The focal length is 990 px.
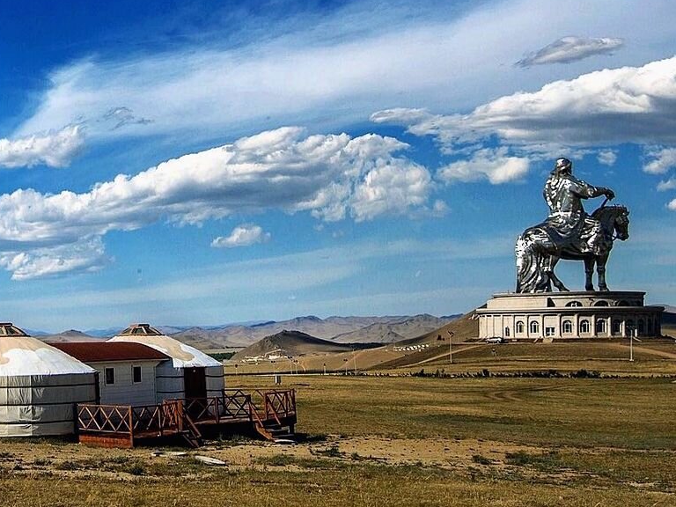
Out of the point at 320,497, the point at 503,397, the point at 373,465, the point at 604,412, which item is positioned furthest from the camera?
the point at 503,397

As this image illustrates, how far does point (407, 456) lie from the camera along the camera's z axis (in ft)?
96.5

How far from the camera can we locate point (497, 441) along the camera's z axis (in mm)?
34699

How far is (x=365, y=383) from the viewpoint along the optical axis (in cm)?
7037

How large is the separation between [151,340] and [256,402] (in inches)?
612

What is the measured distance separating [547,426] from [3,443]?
74.1 ft

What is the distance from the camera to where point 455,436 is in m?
35.9

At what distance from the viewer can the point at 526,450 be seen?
32.2 metres

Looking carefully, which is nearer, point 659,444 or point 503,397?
point 659,444

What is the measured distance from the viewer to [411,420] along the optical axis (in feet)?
140

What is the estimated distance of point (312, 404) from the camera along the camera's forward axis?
50775 millimetres

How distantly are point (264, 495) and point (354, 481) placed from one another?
10.9 feet

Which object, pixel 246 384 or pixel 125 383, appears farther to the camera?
pixel 246 384

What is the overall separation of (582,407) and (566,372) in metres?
25.8

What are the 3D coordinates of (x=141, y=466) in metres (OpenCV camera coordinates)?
(-4.84, 5.23, 24.36)

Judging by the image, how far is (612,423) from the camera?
4303cm

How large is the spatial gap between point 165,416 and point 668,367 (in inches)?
2252

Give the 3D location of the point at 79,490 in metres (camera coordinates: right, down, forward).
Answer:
(-5.08, 4.66, 19.42)

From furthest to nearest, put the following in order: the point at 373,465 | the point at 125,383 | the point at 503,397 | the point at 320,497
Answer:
the point at 503,397, the point at 125,383, the point at 373,465, the point at 320,497

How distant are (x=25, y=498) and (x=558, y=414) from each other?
3427 centimetres

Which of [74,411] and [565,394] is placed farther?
[565,394]

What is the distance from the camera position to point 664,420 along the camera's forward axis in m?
44.2

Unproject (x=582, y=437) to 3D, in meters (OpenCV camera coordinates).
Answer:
(9.03, 6.82, 36.84)
